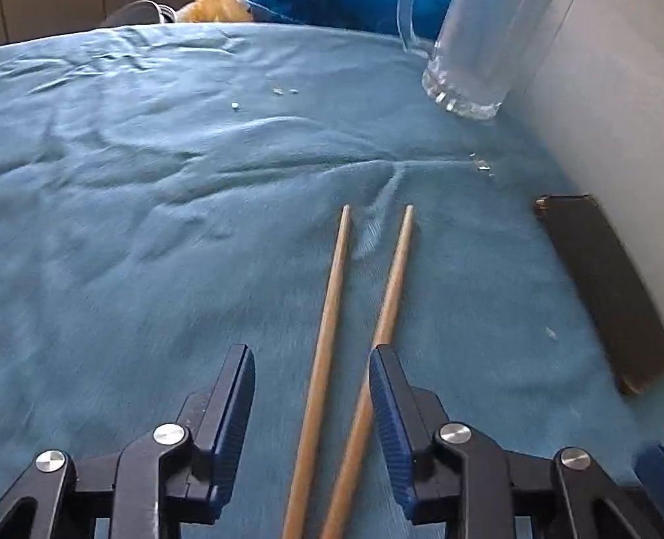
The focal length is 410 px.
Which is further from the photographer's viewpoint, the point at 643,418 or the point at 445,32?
the point at 445,32

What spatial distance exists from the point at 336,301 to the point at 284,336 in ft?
0.10

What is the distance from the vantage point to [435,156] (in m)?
0.28

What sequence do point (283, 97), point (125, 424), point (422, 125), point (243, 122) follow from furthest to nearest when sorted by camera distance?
point (422, 125) > point (283, 97) > point (243, 122) > point (125, 424)

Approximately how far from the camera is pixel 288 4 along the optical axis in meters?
0.52

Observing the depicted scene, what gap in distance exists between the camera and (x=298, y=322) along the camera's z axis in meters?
0.18

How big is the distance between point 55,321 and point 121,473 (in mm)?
125

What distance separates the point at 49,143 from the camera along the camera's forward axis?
0.20m

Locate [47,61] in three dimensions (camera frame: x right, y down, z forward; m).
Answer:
(-0.243, -0.177, 0.251)

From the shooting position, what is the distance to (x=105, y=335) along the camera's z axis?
0.512ft

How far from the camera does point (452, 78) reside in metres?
0.32

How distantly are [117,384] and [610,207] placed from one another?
48.7 centimetres

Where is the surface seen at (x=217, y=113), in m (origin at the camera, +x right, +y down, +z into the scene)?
(-0.077, -0.105, 0.252)

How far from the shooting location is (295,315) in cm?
18.6

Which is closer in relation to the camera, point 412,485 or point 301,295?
point 412,485

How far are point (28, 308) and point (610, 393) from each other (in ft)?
1.07

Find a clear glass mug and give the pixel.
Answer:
(482,28)

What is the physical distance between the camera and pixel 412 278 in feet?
0.70
